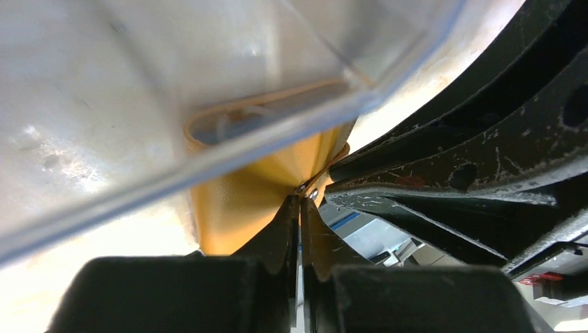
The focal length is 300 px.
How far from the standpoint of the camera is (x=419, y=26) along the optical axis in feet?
0.414

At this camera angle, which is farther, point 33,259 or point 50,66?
point 33,259

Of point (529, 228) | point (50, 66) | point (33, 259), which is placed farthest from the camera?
point (33, 259)

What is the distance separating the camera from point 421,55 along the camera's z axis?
0.145 m

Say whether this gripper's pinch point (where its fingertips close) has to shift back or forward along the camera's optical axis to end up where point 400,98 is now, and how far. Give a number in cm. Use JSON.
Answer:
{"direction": "forward", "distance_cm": 1.9}

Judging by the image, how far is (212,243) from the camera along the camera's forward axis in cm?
15.3

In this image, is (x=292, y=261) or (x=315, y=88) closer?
(x=292, y=261)

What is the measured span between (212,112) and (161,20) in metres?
0.035

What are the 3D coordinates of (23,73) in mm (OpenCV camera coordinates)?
(-60, -20, 65)

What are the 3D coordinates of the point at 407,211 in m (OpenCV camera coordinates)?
(0.048, 0.020, 0.132)

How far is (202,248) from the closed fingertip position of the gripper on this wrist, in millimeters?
60

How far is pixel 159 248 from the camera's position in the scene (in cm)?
15.2

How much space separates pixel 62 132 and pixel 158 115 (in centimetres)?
2.4

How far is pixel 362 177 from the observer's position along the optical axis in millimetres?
127

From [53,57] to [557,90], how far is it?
108 mm

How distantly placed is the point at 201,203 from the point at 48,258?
6.0 centimetres

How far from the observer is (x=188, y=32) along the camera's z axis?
0.252 feet

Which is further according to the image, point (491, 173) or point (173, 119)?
point (173, 119)

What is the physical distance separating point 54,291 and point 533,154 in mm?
183

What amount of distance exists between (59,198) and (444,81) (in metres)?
0.197

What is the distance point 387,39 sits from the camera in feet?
0.399

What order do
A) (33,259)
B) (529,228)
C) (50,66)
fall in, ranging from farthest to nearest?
(33,259) → (529,228) → (50,66)

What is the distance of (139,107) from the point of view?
3.37 inches

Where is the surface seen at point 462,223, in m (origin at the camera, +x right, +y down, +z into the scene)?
(0.061, 0.021, 0.110)

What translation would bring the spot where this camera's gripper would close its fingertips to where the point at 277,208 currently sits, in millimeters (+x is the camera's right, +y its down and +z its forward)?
(-11, 1, -5)

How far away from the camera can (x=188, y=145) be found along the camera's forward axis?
0.108m

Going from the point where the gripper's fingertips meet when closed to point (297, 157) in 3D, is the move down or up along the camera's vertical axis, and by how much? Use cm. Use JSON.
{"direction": "up", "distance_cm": 2.3}
